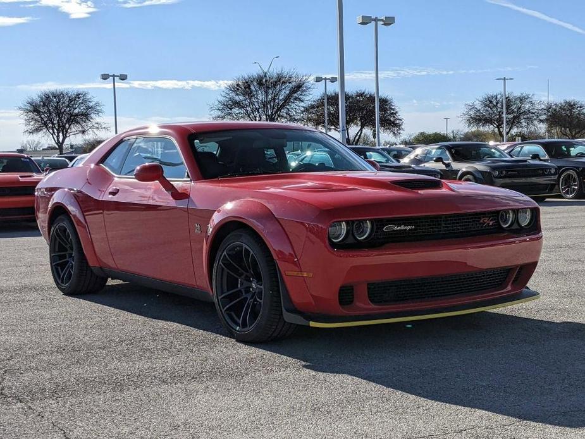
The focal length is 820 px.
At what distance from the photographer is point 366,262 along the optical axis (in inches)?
171

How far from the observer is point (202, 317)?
221 inches

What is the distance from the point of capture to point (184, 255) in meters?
5.30

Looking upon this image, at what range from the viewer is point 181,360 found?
176 inches

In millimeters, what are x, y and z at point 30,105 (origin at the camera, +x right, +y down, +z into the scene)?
(-22437, -9782, 70000)

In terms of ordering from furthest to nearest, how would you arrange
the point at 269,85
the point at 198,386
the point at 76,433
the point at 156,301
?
the point at 269,85 → the point at 156,301 → the point at 198,386 → the point at 76,433

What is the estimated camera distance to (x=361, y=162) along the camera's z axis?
20.1 ft

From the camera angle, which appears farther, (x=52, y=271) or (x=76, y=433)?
(x=52, y=271)

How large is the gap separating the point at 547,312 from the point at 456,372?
1.71 meters

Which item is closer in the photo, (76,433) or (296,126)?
(76,433)

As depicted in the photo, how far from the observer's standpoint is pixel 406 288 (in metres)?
4.55

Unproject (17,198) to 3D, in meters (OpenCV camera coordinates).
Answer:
(-4.66, -0.36, 13.83)

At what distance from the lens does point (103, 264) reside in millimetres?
6348

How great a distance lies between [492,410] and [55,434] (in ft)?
6.03

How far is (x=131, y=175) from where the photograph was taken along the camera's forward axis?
6141 mm

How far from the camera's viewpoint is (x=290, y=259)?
442 centimetres

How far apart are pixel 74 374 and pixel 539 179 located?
14.1m

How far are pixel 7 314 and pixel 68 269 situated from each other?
0.91 meters

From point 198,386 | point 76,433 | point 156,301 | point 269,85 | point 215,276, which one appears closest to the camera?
point 76,433

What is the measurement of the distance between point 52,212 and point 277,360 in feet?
11.1

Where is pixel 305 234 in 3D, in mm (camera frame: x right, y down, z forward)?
(71, 79, 4355)

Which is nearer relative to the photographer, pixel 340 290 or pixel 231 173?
pixel 340 290

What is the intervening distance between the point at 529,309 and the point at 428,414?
246 centimetres
